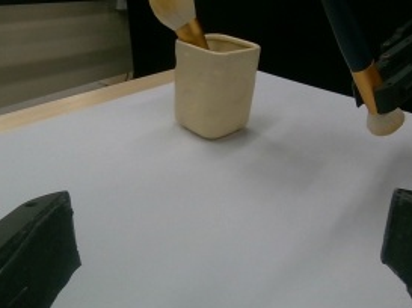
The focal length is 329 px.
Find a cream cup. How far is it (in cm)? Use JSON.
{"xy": [213, 85], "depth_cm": 36.9}
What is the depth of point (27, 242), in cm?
7.0
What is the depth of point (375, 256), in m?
0.270
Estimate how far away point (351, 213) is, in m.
0.314
